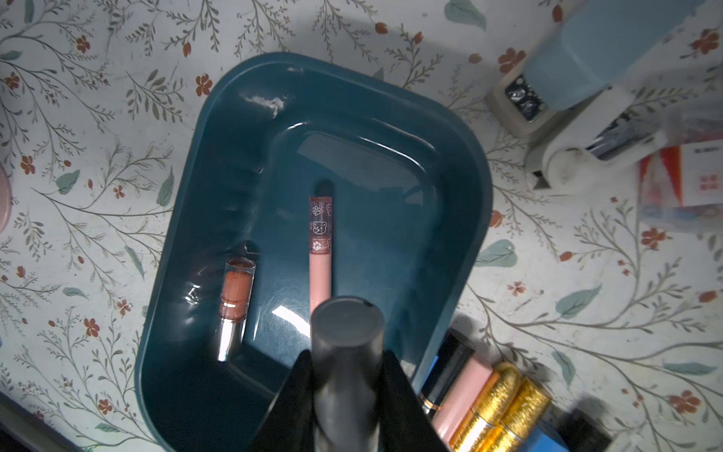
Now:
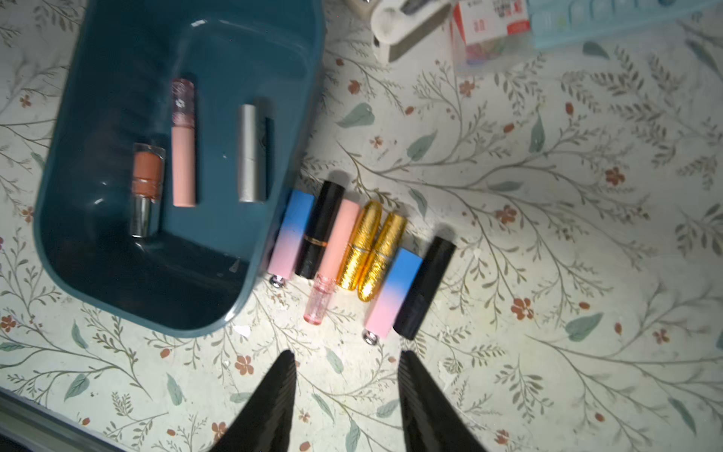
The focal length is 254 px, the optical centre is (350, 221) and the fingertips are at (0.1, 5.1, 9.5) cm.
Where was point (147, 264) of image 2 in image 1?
[234, 391]
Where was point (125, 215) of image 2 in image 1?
[210, 334]
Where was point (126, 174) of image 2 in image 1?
[215, 293]
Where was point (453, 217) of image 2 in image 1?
[609, 392]
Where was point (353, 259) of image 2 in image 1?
[476, 431]
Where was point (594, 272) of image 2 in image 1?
out of view
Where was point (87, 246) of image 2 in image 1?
[177, 383]
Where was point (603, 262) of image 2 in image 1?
out of view
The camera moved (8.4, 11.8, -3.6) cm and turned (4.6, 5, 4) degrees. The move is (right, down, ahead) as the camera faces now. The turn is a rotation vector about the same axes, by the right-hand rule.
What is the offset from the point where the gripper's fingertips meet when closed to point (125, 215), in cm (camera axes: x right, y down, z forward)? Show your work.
Same point in image 1: (210, 334)
Lens distortion: small
With the camera's turn undone = (210, 334) rotated by (-4.6, -5, -4) degrees = (183, 378)
Shift in y = 378 − 215 = 163 px
Pixels from centre = 378 − 221 = 157 px
Depth = (focal length × move down − pixels from centre × move ahead) / shift = (254 × 11.8 − 157 × (-3.6)) / 163 = (2997.2 − (-565.2)) / 163 = 3562.4 / 163 = 21.9 cm
Right of the camera = (x − centre x) × depth / focal length = (125 − 350) × 21.9 / 254 = -19.4 cm
Down from the camera = (y − centre y) × depth / focal length = (215 − 221) × 21.9 / 254 = -0.5 cm
From the fingertips = (right, down, depth) − fingertips = (-19.4, -0.5, 21.9) − (0.1, 5.1, 9.5) = (-19.5, -5.6, 12.4) cm
Would the fingertips close on that exact spot? no
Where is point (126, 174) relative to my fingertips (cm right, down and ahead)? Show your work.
Same point in image 1: (215, 293)
Lens distortion: small
With the camera's turn undone = (215, 293) rotated by (-4.6, -5, -4) degrees = (187, 331)
Shift in y = 331 − 174 = 157 px
Pixels from centre = 331 − 221 = 110 px
Depth = (focal length × move down − pixels from centre × move ahead) / shift = (254 × 11.8 − 110 × (-3.6)) / 157 = (2997.2 − (-396)) / 157 = 3393.2 / 157 = 21.6 cm
Right of the camera ≈ -19.0 cm
Down from the camera ≈ -3.7 cm
From the fingertips = (right, down, depth) − fingertips = (-19.0, -3.7, 21.6) − (0.1, 5.1, 9.5) = (-19.1, -8.8, 12.1) cm
Would the fingertips close on that exact spot? no
